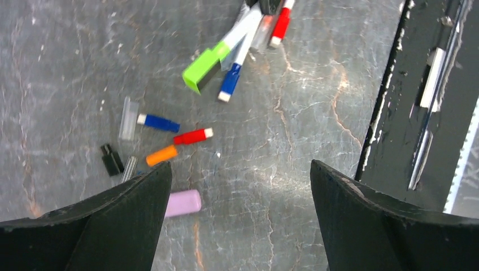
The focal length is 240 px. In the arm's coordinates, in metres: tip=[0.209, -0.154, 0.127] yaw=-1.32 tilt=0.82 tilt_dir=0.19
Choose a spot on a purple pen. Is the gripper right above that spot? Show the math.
Purple pen: at (185, 200)
Spot straight below the gripper: (235, 146)
Offset right in the image ≈ -0.053 m
Offset up in the image ≈ -0.053 m
Image right, in the arm's axes = (cos(yaw), sin(yaw)) = (cos(-1.32), sin(-1.32)) = (0.248, -0.969)
Image up, in the arm's axes = (-sin(yaw), cos(yaw)) = (0.969, 0.248)
Move = offset right × image right + offset up × image up = -0.053 × (0.248, -0.969) + (-0.053) × (0.969, 0.248) = (-0.065, 0.038) m
New position = tip + move = (0.209, -0.154) + (-0.065, 0.038) = (0.144, -0.116) m
Distance to move = √((-0.065)² + 0.038²) = 0.075 m
Lined up (within 0.02 m)? 0.075 ≥ 0.02, so no
